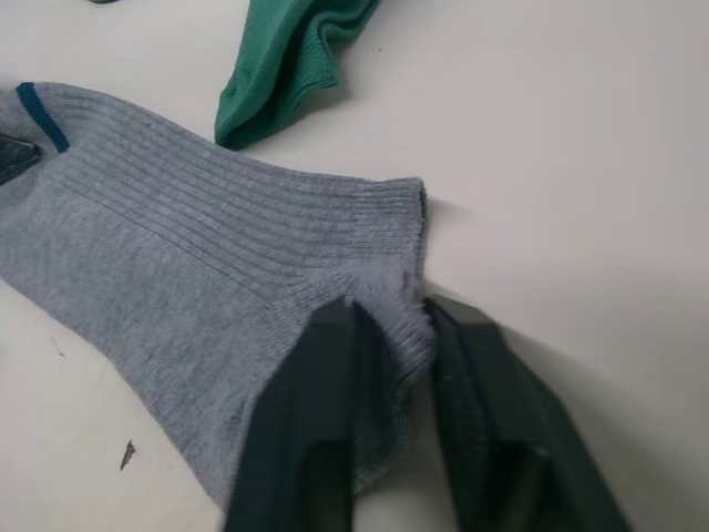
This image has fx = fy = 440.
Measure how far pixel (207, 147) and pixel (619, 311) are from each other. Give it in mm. 131 millimeters.
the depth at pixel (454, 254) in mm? 107 millimeters.
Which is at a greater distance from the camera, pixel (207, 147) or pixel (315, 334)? Pixel (207, 147).
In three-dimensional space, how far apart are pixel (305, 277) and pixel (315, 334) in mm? 42 millimeters.
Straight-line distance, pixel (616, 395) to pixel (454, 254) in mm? 45 millimeters.
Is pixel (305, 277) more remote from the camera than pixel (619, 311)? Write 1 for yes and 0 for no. 1
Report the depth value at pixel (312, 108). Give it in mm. 148 millimeters.
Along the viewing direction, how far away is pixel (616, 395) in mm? 86 millimeters.
